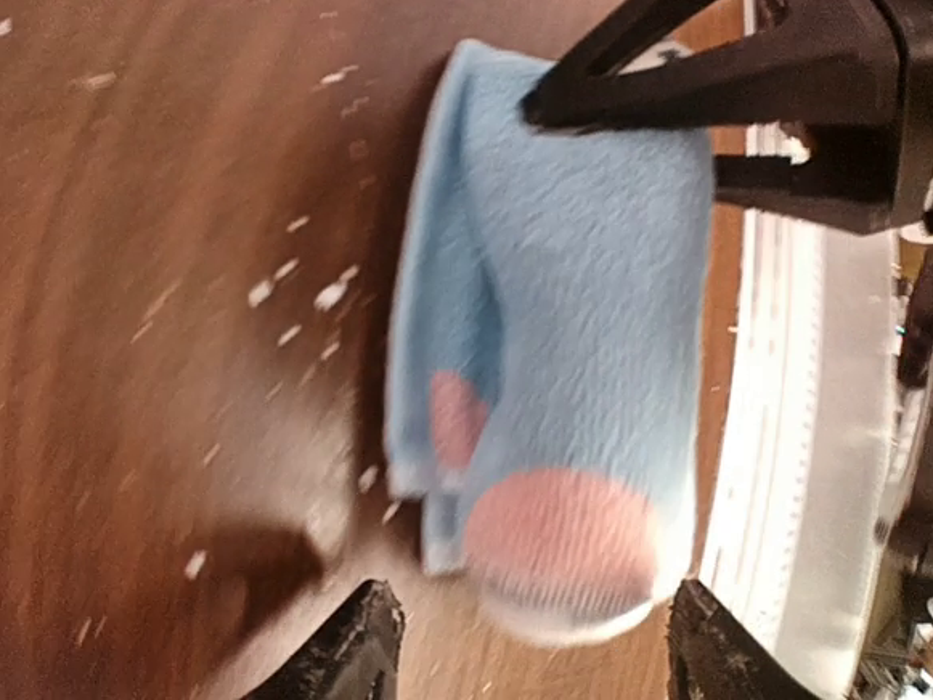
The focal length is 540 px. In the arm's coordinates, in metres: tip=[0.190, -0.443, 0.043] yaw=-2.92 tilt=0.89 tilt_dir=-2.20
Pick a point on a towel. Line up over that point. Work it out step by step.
Towel: at (546, 347)
Where the gripper would land: (531, 611)
Gap right in the image ≈ 0.006 m
Gap up in the image ≈ 0.050 m
Image right, in the arm's axes = (cos(yaw), sin(yaw)) = (cos(-2.92), sin(-2.92)) = (-0.976, -0.220)
Image up, in the arm's axes = (-sin(yaw), cos(yaw)) = (0.220, -0.976)
Move = gap right * image right + gap up * image up = 0.006 * (-0.976, -0.220) + 0.050 * (0.220, -0.976) = (0.005, -0.050) m
Goal = tip + move = (0.190, -0.443) + (0.005, -0.050) = (0.195, -0.493) m
Distance to move = sqrt(0.005^2 + (-0.050)^2) = 0.050 m
Lined up already (within 0.02 m)? 0.050 >= 0.02, so no
